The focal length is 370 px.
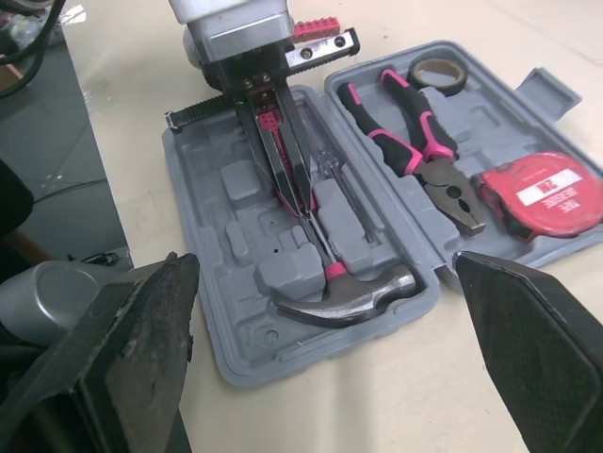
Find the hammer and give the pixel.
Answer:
[350, 295]

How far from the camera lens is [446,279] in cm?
20.6

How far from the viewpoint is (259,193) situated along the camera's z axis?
0.240 metres

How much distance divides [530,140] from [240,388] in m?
0.255

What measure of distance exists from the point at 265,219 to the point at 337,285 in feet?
0.221

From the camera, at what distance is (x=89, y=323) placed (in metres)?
0.059

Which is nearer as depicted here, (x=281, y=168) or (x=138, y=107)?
(x=281, y=168)

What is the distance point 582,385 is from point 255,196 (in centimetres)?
20.3

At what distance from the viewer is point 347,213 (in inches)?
8.73

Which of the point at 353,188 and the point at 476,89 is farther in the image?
the point at 476,89

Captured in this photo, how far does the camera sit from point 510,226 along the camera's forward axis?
0.216 metres

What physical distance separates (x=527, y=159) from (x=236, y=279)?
20.0 centimetres

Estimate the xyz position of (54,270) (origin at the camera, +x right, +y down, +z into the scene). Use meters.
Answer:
(-0.237, 0.039, 0.349)

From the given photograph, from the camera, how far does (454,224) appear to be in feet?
0.699

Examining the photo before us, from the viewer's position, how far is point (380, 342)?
0.665ft

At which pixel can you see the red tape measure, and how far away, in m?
[543, 194], 0.218 m

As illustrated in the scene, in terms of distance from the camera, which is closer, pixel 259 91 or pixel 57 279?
pixel 259 91

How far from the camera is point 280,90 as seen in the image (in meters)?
0.222

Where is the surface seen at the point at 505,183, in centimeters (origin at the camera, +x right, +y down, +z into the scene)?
(12.5, -2.8, 22.2)
